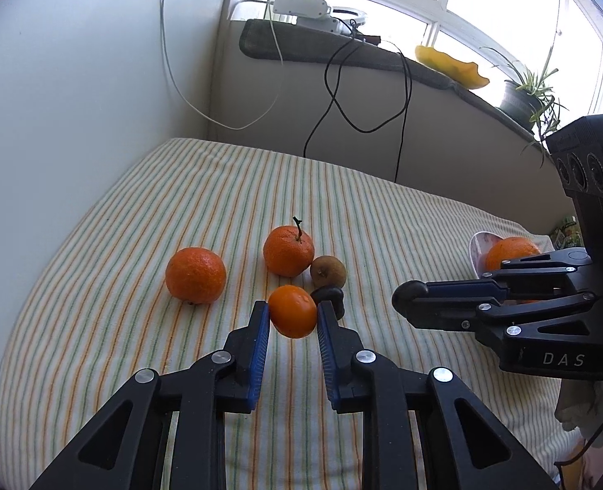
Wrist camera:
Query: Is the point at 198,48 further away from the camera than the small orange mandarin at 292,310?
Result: yep
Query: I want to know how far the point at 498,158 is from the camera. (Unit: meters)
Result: About 0.468 m.
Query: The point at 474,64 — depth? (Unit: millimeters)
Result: The depth is 323 mm.
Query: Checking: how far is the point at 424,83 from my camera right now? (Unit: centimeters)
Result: It's about 38.4 cm away.
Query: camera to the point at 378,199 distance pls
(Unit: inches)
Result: The point at 378,199 sits about 11.5 in away.
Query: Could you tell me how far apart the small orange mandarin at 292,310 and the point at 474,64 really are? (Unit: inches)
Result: Around 22.4 in, point to point.
